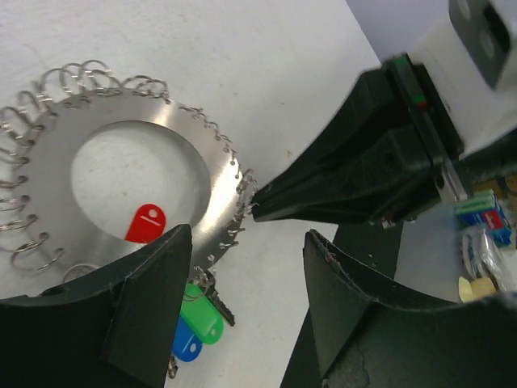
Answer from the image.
How far is the red key @ 148,225 from the end of the gripper fingers in centimeters? Digits only.
9.5
What lateral correction lines the TCP up with the blue key @ 187,347 in centimeters?
4.0 left
